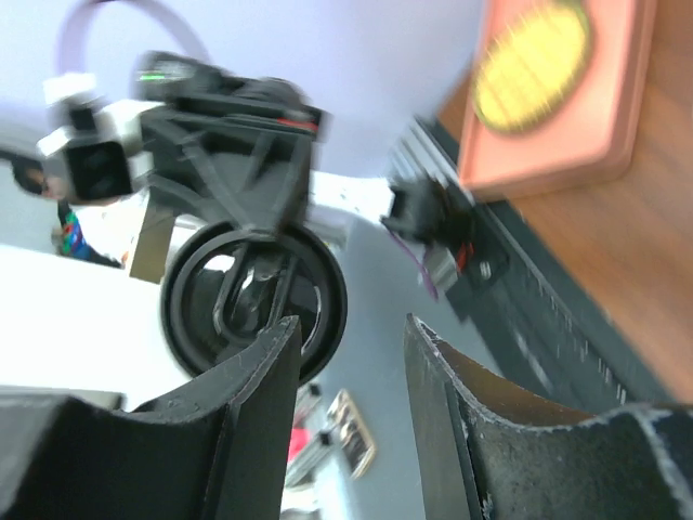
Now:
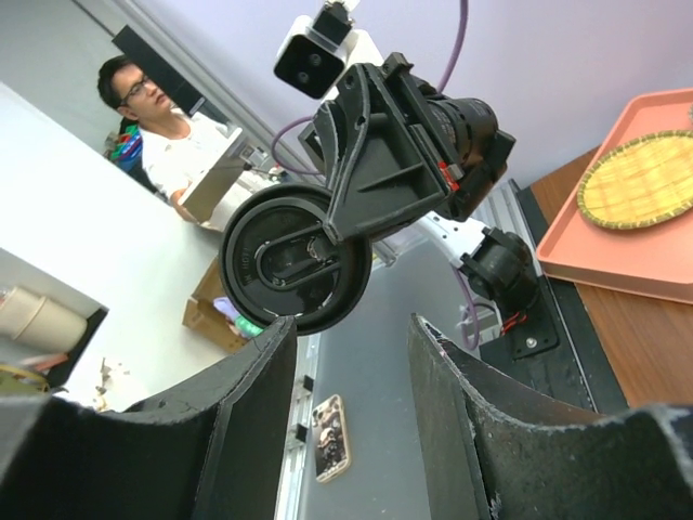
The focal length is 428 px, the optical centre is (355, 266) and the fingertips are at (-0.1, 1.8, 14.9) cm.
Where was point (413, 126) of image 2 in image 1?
[231, 116]
